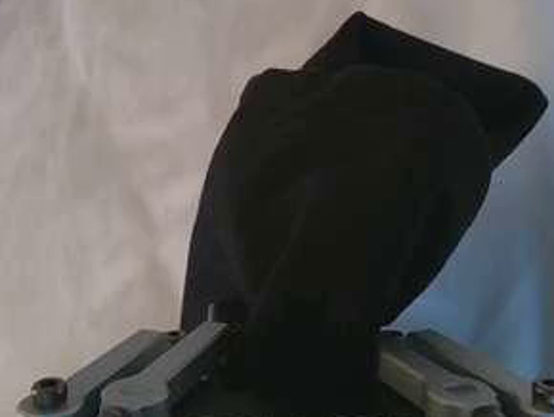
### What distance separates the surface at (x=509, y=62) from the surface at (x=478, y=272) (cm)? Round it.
8 cm

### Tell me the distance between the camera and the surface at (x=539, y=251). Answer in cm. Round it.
25 cm

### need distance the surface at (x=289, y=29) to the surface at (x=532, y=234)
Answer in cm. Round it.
24 cm

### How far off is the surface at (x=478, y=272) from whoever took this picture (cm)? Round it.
27 cm

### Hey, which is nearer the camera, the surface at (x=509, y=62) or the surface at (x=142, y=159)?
the surface at (x=509, y=62)

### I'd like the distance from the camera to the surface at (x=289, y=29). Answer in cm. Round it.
46 cm

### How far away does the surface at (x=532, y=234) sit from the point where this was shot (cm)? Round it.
26 cm

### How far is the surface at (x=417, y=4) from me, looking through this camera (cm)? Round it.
34 cm

